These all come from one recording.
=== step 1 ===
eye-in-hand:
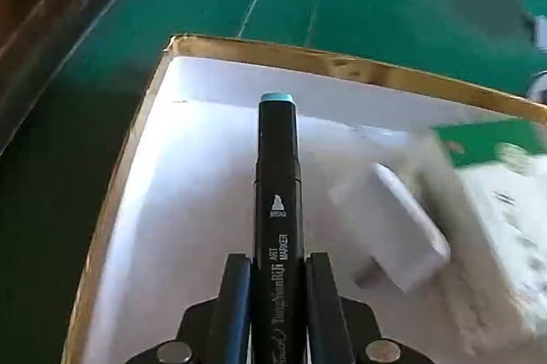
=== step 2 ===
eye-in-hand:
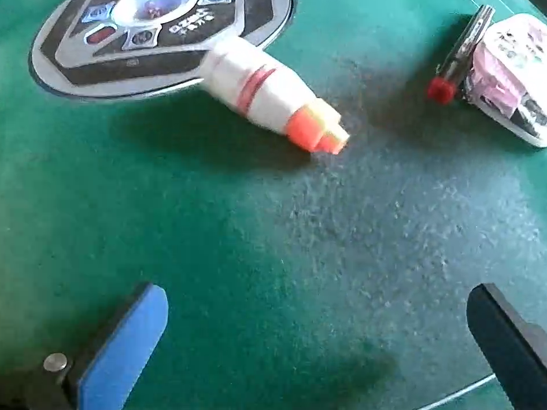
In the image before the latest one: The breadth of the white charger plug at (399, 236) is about 1.1 inches.
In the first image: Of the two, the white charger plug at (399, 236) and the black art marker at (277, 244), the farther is the white charger plug.
